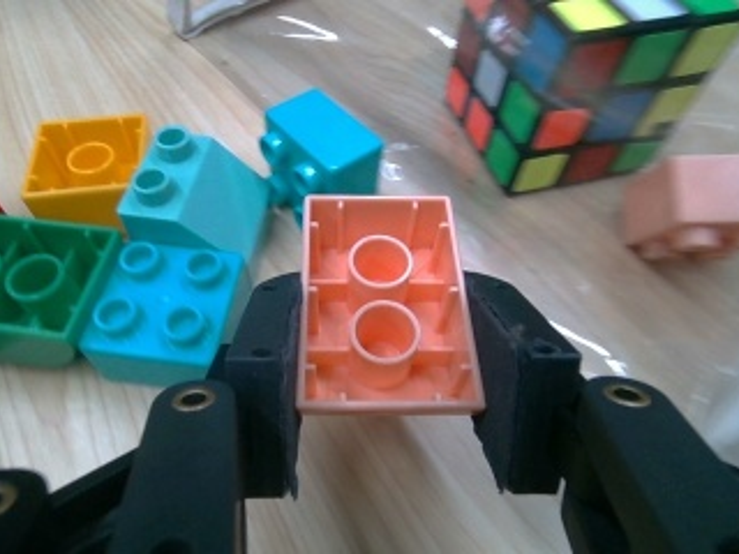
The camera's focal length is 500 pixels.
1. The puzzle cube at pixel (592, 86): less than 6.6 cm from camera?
No.
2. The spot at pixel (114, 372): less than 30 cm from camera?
Yes.
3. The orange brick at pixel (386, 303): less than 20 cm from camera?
Yes.
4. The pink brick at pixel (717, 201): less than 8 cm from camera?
No.
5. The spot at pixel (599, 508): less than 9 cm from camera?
Yes.
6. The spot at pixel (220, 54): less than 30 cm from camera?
Yes.
